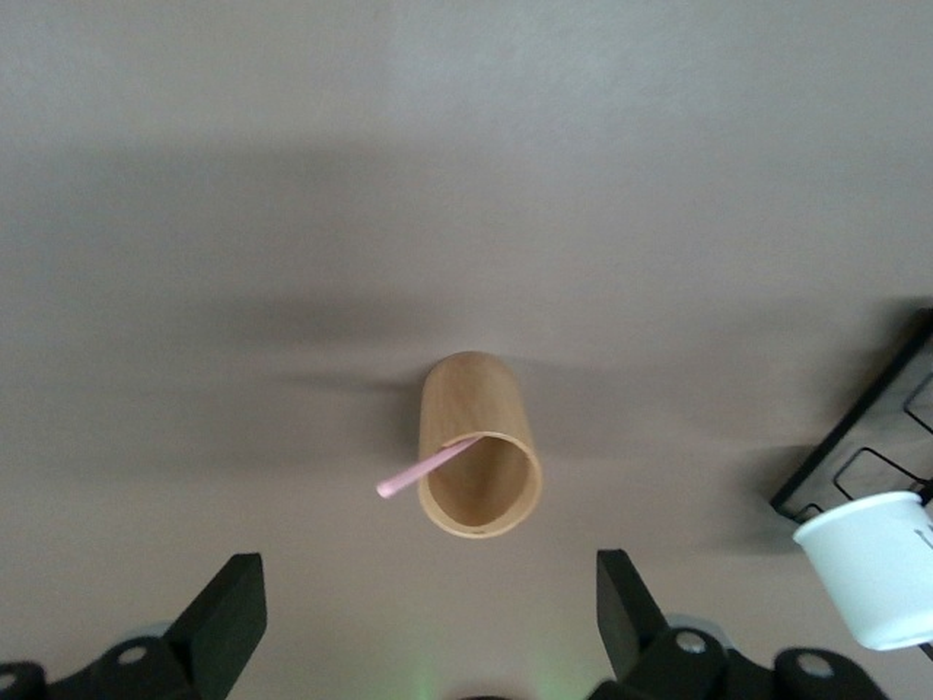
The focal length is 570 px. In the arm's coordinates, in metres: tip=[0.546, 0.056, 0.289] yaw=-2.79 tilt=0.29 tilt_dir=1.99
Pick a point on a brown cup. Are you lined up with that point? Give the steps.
Brown cup: at (474, 401)
Where the gripper would land: (443, 281)
Gap right in the picture ≈ 0.021 m
Gap up in the picture ≈ -0.060 m
Picture right, in the arm's axes = (cos(yaw), sin(yaw)) = (cos(-2.79), sin(-2.79)) = (-0.939, -0.344)
Picture up, in the arm's axes = (-sin(yaw), cos(yaw)) = (0.344, -0.939)
Move = gap right × picture right + gap up × picture up = 0.021 × (-0.939, -0.344) + (-0.060) × (0.344, -0.939) = (-0.040, 0.049) m
Target = tip + move = (0.546, 0.056) + (-0.040, 0.049) = (0.506, 0.105) m
Distance to move = √((-0.040)² + 0.049²) = 0.063 m
Lined up (within 0.02 m)? 0.063 ≥ 0.02, so no
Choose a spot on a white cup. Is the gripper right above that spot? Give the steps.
White cup: at (875, 569)
Where the gripper would land: (443, 281)
Gap right in the picture ≈ 0.300 m
Gap up in the picture ≈ -0.176 m
Picture right, in the arm's axes = (cos(yaw), sin(yaw)) = (cos(-2.79), sin(-2.79)) = (-0.939, -0.344)
Picture up, in the arm's axes = (-sin(yaw), cos(yaw)) = (0.344, -0.939)
Move = gap right × picture right + gap up × picture up = 0.300 × (-0.939, -0.344) + (-0.176) × (0.344, -0.939) = (-0.342, 0.062) m
Target = tip + move = (0.546, 0.056) + (-0.342, 0.062) = (0.204, 0.118) m
Distance to move = √((-0.342)² + 0.062²) = 0.348 m
Lined up (within 0.02 m)? 0.348 ≥ 0.02, so no
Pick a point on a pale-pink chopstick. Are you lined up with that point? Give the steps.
Pale-pink chopstick: at (423, 471)
Where the gripper would land: (443, 281)
Gap right in the picture ≈ -0.012 m
Gap up in the picture ≈ -0.077 m
Picture right, in the arm's axes = (cos(yaw), sin(yaw)) = (cos(-2.79), sin(-2.79)) = (-0.939, -0.344)
Picture up, in the arm's axes = (-sin(yaw), cos(yaw)) = (0.344, -0.939)
Move = gap right × picture right + gap up × picture up = -0.012 × (-0.939, -0.344) + (-0.077) × (0.344, -0.939) = (-0.015, 0.076) m
Target = tip + move = (0.546, 0.056) + (-0.015, 0.076) = (0.531, 0.132) m
Distance to move = √((-0.015)² + 0.076²) = 0.077 m
Lined up (within 0.02 m)? 0.077 ≥ 0.02, so no
